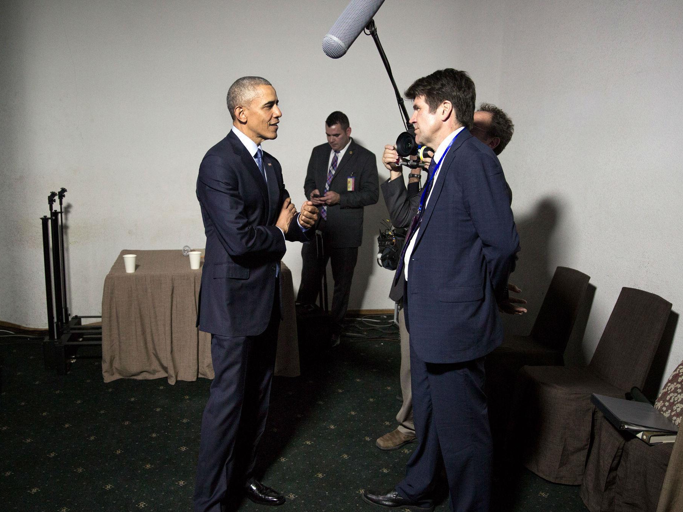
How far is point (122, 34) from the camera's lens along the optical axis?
179 inches

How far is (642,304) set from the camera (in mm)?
2508

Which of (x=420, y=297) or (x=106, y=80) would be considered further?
(x=106, y=80)

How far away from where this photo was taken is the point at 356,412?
10.2 feet

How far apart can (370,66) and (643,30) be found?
8.55ft

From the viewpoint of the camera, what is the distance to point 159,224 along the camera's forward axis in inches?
190

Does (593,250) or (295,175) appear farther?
(295,175)

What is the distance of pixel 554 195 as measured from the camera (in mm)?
3598

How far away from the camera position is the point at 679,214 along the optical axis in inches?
98.7

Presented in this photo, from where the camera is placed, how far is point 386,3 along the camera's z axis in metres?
4.90

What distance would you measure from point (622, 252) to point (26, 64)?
14.7ft

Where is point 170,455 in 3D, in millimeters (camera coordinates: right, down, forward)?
(-810, 946, 2641)

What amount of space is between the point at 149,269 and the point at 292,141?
6.45 feet

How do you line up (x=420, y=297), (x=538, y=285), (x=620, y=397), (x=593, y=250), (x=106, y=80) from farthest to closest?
(x=106, y=80)
(x=538, y=285)
(x=593, y=250)
(x=620, y=397)
(x=420, y=297)

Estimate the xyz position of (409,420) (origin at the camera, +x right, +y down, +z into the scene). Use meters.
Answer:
(0.34, 0.82, 2.77)

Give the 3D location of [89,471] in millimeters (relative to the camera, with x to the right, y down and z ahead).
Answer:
(-1124, 962, 2502)

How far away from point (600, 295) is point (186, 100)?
11.7ft

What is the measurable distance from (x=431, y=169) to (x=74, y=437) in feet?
7.34

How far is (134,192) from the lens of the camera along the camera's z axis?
186 inches

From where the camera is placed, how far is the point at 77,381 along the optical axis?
353 cm

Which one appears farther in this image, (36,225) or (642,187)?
(36,225)

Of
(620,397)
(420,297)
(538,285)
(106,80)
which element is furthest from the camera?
(106,80)

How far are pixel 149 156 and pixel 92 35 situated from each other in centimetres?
102
